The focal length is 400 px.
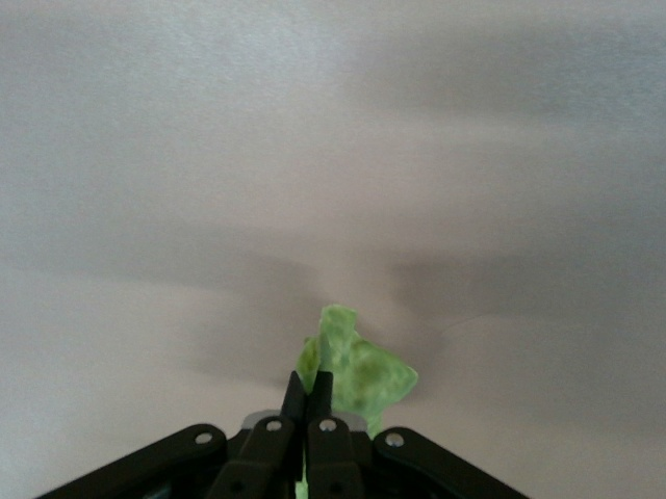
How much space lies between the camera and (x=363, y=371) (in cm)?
18.1

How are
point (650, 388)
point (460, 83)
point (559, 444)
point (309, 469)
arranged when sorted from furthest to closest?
point (559, 444) > point (650, 388) > point (460, 83) > point (309, 469)

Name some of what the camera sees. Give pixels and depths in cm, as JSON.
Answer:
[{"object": "leaf", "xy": [359, 371], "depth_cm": 18.1}]

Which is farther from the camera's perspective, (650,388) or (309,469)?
(650,388)

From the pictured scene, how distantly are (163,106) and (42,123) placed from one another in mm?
73

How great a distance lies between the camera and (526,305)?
0.721ft

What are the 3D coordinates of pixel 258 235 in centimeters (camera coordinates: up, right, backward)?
(1.0, -4.3, -22.6)

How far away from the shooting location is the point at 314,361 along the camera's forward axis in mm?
165

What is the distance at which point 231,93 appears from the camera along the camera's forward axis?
0.197 m

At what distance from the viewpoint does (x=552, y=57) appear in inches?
6.78

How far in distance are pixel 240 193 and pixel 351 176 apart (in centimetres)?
6.1

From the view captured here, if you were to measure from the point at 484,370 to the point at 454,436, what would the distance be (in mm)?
56

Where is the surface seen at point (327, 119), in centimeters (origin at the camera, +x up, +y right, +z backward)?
(6.6, -0.4, -19.6)

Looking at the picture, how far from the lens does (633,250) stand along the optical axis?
200 millimetres

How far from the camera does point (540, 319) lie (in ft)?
0.728

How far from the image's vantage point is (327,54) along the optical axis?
18.5cm

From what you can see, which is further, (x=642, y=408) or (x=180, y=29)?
(x=642, y=408)

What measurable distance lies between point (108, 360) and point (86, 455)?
0.361 feet
